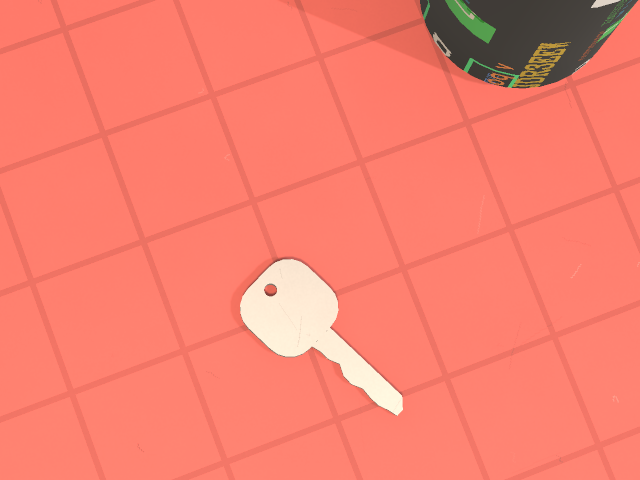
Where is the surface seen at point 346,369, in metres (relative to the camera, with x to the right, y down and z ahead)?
(0.008, 0.039, 0.487)

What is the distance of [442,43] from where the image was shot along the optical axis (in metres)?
0.50

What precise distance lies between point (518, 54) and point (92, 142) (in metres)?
0.13

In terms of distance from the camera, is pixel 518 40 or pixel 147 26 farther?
pixel 147 26

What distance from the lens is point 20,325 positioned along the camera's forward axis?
48.6cm

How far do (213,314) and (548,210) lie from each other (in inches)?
4.32

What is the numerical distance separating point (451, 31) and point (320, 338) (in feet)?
0.33

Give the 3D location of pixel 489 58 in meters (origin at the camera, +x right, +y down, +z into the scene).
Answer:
(0.051, -0.054, 0.479)

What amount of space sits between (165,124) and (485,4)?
11.4cm

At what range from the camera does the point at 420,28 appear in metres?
0.51

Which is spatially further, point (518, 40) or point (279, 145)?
point (279, 145)

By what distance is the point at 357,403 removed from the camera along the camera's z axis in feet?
1.60

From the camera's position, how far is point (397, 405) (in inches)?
19.14

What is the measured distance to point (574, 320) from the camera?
496 mm

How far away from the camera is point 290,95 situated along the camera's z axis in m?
0.50

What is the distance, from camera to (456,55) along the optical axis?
494 mm

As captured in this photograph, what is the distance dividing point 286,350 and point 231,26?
10.5cm

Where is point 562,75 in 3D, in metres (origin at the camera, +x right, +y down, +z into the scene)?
(0.075, -0.051, 0.496)

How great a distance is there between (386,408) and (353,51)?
11.3cm

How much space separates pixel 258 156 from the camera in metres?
0.50
